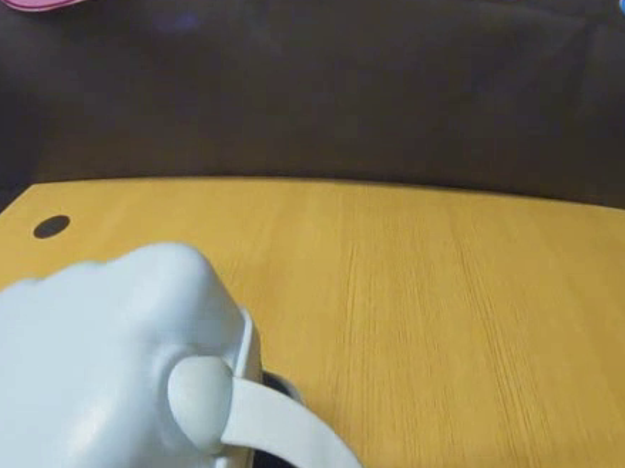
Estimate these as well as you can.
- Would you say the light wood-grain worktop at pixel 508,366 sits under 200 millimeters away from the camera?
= No.
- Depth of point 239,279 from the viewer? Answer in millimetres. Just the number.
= 469
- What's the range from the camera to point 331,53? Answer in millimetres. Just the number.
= 516
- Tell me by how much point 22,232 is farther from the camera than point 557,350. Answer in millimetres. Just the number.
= 192
